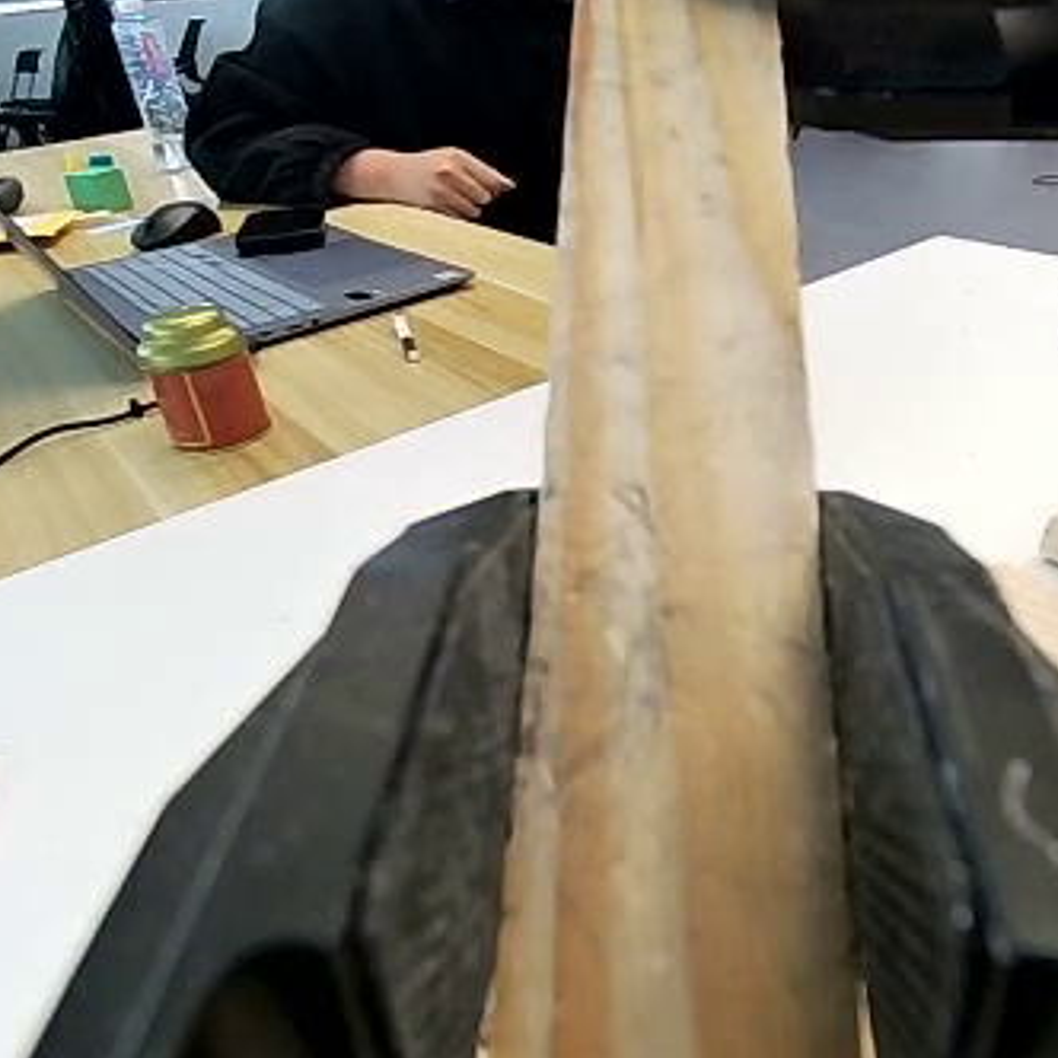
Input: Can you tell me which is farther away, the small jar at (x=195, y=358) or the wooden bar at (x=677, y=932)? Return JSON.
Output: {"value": "small jar"}
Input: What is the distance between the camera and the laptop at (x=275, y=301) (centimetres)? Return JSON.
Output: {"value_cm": 71.3}
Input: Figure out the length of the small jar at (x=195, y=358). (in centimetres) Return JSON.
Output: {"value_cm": 7.6}
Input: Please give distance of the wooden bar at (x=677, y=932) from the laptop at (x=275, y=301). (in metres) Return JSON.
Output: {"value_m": 0.708}
